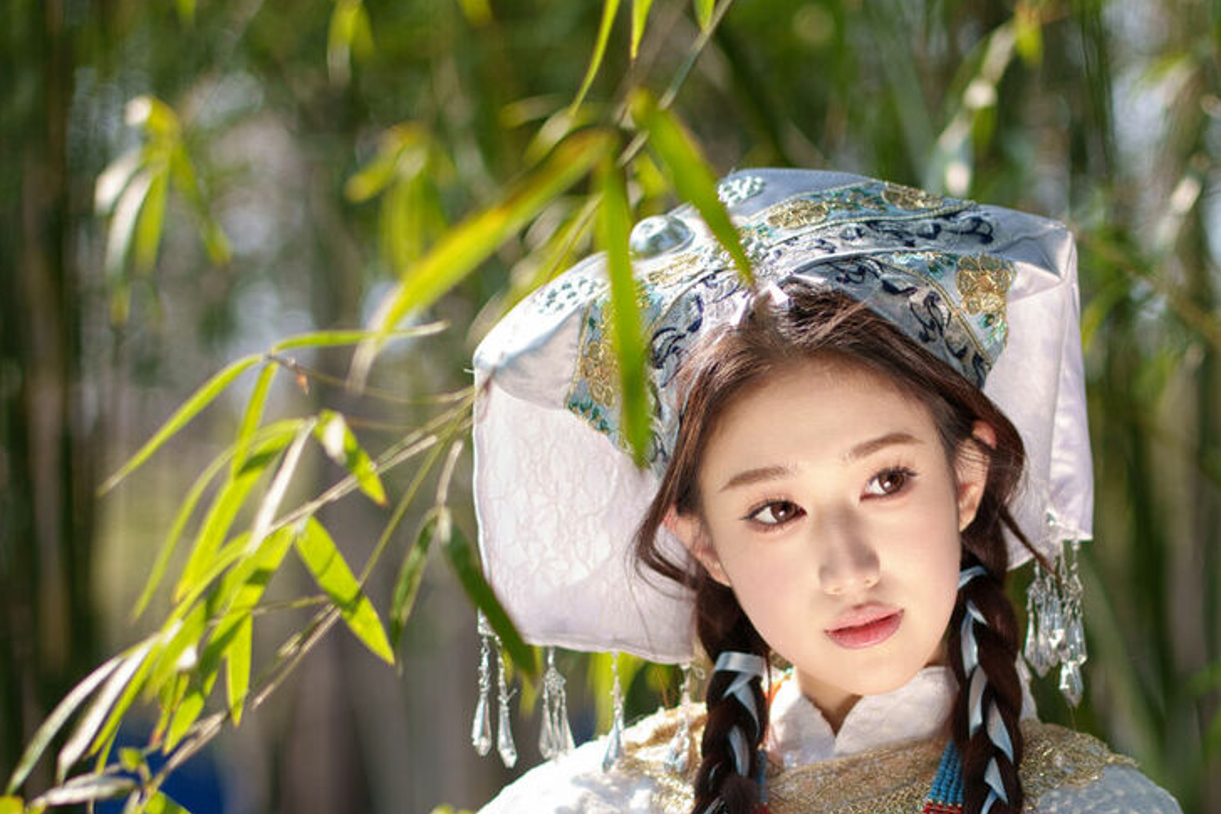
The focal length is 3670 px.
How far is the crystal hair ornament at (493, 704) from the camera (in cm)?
194.0
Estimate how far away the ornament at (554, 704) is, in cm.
195.0
